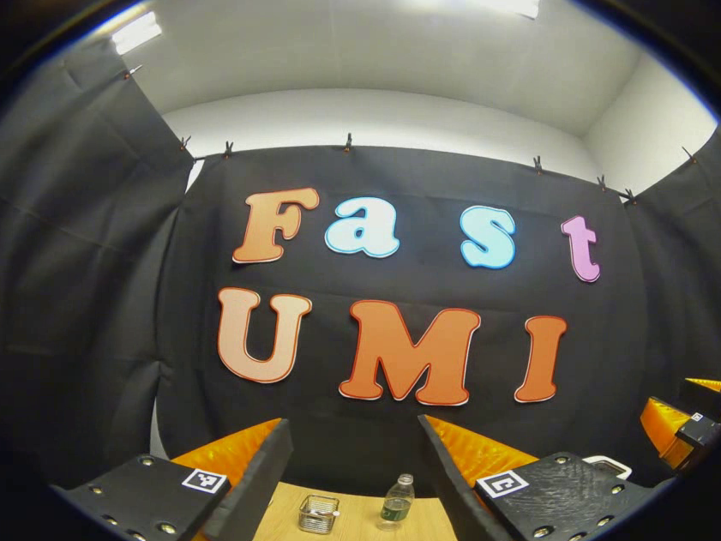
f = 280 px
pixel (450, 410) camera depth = 56.8 centimeters
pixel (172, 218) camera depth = 87.3 centimeters
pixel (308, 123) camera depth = 125.3 centimeters
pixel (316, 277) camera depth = 75.9 centimeters
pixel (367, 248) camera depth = 77.4 centimeters
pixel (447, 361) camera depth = 61.2 centimeters
